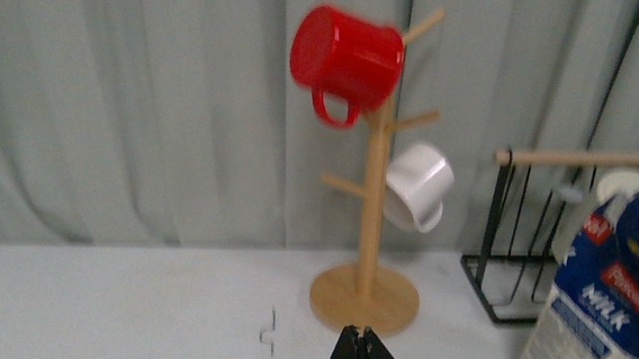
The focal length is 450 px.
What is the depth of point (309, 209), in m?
0.576
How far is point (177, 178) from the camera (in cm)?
54.4
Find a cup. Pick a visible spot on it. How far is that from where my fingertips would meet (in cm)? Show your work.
Where the fingertips would meet: pixel (347, 330), depth ≈ 10.2 cm
Cup: pixel (347, 59), depth ≈ 34.5 cm
Ahead = object depth - fingertip depth = 34.5 - 10.2 = 24.3 cm
Right of the fingertips ≈ 2.1 cm
Down from the fingertips ≈ -15.7 cm
Total distance = √(ahead² + right² + down²) = √(24.3² + 2.1² + (-15.7)²) = 29.0 cm
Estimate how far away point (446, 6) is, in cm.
43.4
